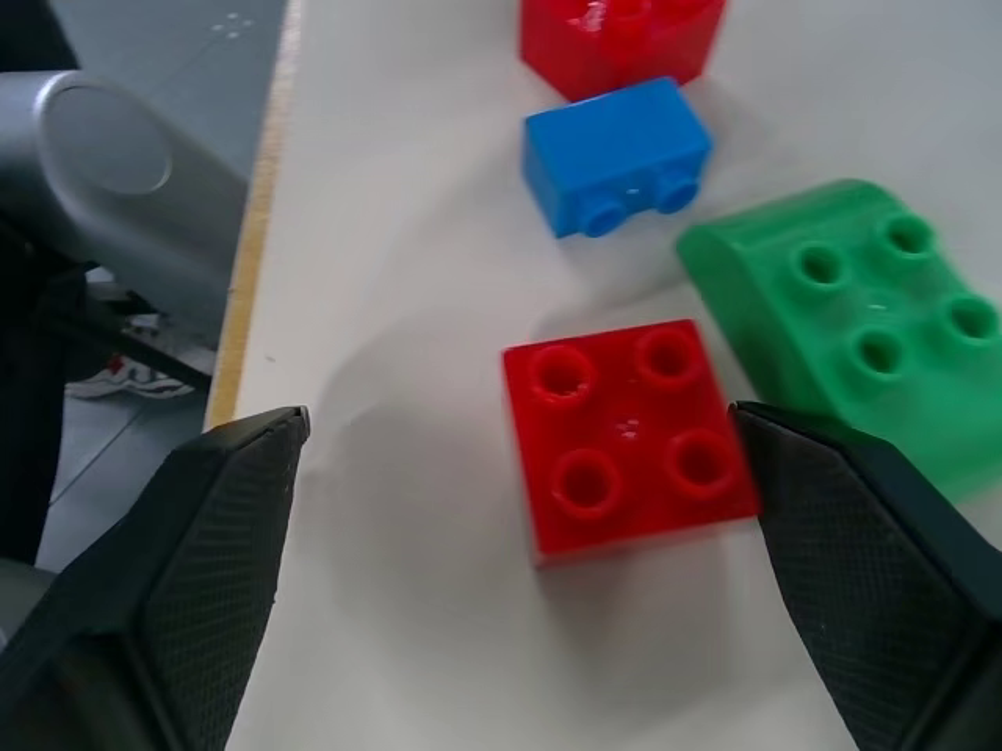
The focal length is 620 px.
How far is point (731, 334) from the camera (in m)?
0.114
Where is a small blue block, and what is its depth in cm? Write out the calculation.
Position in the image: (623, 152)
Opposite edges: (530, 186), (707, 133)
Apparent span = sqrt((707 - 530)^2 + (186 - 133)^2) = 185 px
Actual span ≈ 3.5 cm
Depth = focal length * actual span / apparent span = 620 * 3.5 / 185 = 11.7 cm
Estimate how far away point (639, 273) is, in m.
0.127
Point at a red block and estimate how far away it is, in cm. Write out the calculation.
Position in the image: (628, 438)
Opposite edges: (608, 332), (649, 538)
Apparent span = sqrt((649 - 608)^2 + (538 - 332)^2) = 210 px
Actual span ≈ 3.1 cm
Depth = focal length * actual span / apparent span = 620 * 3.1 / 210 = 9.2 cm
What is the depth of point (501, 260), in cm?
13.0
